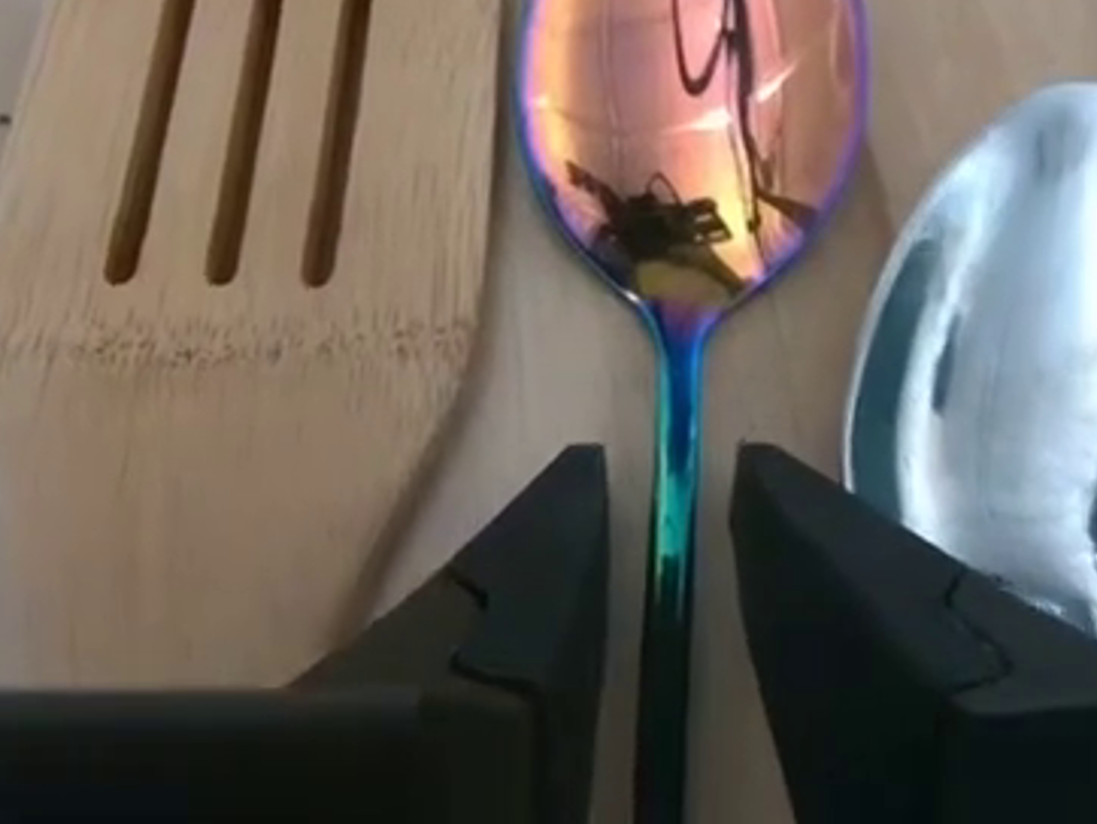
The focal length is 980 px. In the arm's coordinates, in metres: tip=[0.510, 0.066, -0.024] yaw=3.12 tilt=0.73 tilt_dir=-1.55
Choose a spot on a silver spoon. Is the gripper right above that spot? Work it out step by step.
Silver spoon: pixel (1071, 358)
Spot straight below the gripper: (687, 483)
Offset right in the image ≈ 0.040 m
Offset up in the image ≈ 0.011 m
Image right, in the arm's axes = (cos(yaw), sin(yaw)) = (cos(3.12), sin(3.12)) = (-1.000, 0.022)
Image up, in the arm's axes = (-sin(yaw), cos(yaw)) = (-0.022, -1.000)
Move = offset right × image right + offset up × image up = 0.040 × (-1.000, 0.022) + 0.011 × (-0.022, -1.000) = (-0.040, -0.010) m
Goal = tip + move = (0.510, 0.066) + (-0.040, -0.010) = (0.470, 0.056) m
Distance to move = √((-0.040)² + (-0.010)²) = 0.041 m
Lined up (within 0.02 m)? 0.041 ≥ 0.02, so no
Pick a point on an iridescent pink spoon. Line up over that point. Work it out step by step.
Iridescent pink spoon: pixel (689, 56)
Spot straight below the gripper: (687, 483)
Offset right in the image ≈ 0.002 m
Offset up in the image ≈ 0.050 m
Image right, in the arm's axes = (cos(yaw), sin(yaw)) = (cos(3.12), sin(3.12)) = (-1.000, 0.022)
Image up, in the arm's axes = (-sin(yaw), cos(yaw)) = (-0.022, -1.000)
Move = offset right × image right + offset up × image up = 0.002 × (-1.000, 0.022) + 0.050 × (-0.022, -1.000) = (-0.003, -0.050) m
Goal = tip + move = (0.510, 0.066) + (-0.003, -0.050) = (0.507, 0.016) m
Distance to move = √((-0.003)² + (-0.050)²) = 0.050 m
Lined up already (within 0.02 m)? 0.050 ≥ 0.02, so no
